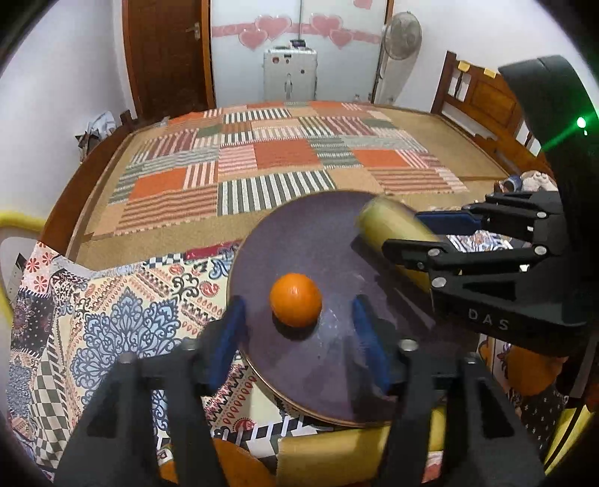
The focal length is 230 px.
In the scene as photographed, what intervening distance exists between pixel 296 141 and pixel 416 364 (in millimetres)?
758

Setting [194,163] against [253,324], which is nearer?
[253,324]

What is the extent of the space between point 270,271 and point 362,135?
79.7 centimetres

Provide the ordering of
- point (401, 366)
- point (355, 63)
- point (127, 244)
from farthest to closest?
point (355, 63)
point (127, 244)
point (401, 366)

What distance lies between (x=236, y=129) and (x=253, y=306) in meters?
0.812

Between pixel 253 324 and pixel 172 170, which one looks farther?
pixel 172 170

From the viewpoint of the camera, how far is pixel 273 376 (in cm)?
11.2

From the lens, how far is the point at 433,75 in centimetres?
112.7

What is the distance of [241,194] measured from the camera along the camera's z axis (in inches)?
20.79

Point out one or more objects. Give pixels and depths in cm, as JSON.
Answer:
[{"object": "purple plate", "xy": [300, 232], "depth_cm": 19.1}]

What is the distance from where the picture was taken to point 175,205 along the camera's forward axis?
1.636 ft

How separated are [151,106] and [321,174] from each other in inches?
95.58

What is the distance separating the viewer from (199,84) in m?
1.798

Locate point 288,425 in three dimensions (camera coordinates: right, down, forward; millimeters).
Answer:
(-8, 115, 110)

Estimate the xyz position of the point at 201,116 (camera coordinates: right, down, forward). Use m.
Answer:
(-0.462, -0.582, 0.887)

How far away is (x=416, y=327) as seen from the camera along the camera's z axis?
14.2cm

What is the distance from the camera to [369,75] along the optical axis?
1628 millimetres

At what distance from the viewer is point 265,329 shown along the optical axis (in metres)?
0.136
